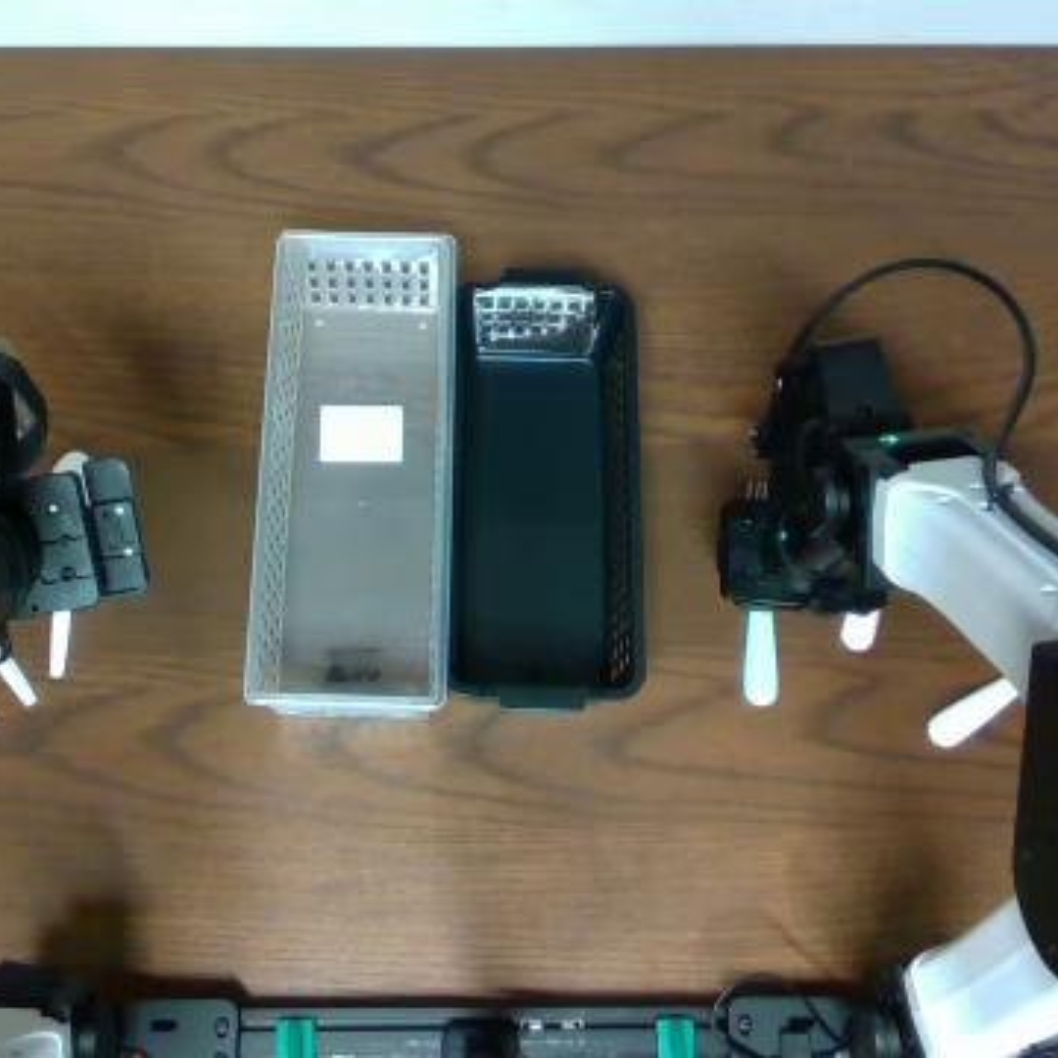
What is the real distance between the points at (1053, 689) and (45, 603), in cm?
42.9
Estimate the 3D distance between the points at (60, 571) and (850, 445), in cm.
39.6
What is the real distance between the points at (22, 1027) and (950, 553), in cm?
49.5
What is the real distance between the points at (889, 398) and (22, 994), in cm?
55.9
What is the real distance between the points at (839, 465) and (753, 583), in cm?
16.4
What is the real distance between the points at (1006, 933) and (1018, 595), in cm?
15.5
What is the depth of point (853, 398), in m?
0.734
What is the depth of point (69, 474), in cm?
62.2
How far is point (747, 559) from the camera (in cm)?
83.8
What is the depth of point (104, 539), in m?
0.648
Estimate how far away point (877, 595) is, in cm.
83.8
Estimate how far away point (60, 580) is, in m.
0.630
